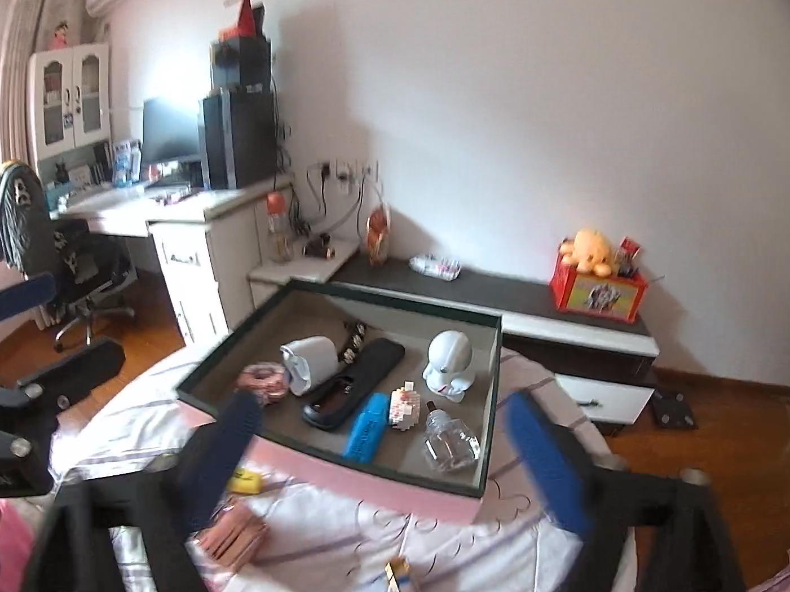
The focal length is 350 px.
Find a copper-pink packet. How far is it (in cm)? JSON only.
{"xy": [233, 534], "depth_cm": 18.7}
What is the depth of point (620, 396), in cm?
97.9
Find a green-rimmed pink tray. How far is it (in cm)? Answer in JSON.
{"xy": [343, 475], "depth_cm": 23.8}
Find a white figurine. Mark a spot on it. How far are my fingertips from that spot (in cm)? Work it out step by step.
Where the fingertips would meet: pixel (384, 395), depth: about 12.9 cm
White figurine: pixel (449, 365), depth: about 32.9 cm
Ahead = object depth - fingertip depth = 32.9 - 12.9 = 20.0 cm
Right of the fingertips: about 6.4 cm
Down from the fingertips: about 2.7 cm
Total distance = sqrt(ahead^2 + right^2 + down^2) = sqrt(20.0^2 + 6.4^2 + 2.7^2) = 21.2 cm
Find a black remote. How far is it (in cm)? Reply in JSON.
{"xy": [354, 384], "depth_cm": 34.9}
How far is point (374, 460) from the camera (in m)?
0.287
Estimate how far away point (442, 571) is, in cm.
19.6
